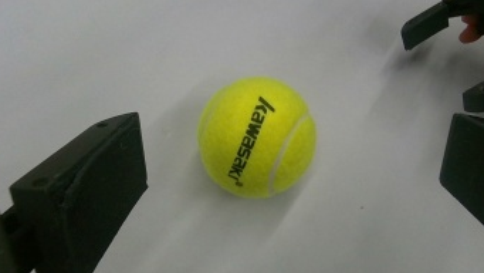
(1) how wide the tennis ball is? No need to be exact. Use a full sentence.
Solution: The real width of the tennis ball is roughly 61 mm.
